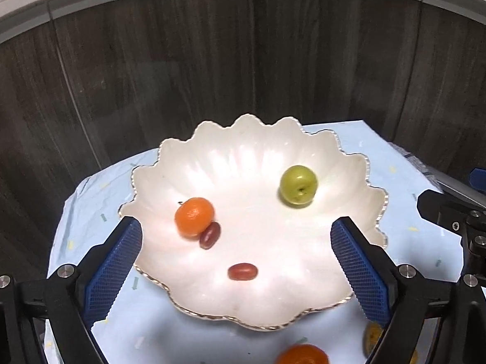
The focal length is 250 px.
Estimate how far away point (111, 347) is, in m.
0.170
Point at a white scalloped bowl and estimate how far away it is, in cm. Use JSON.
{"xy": [235, 165], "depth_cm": 36.1}
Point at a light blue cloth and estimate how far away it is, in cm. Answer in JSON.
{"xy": [171, 357], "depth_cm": 17.2}
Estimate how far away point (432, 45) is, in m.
0.307
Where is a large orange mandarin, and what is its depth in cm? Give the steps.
Pixel: (194, 215)
Edges: (181, 204), (205, 228)
Apparent size = √((205 - 181)² + (228 - 204)²) = 34 px
Real size ≈ 3.7 cm
Depth = focal length · real size / apparent size = 250 · 3.7 / 34 = 27.2 cm
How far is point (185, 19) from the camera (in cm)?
44.2
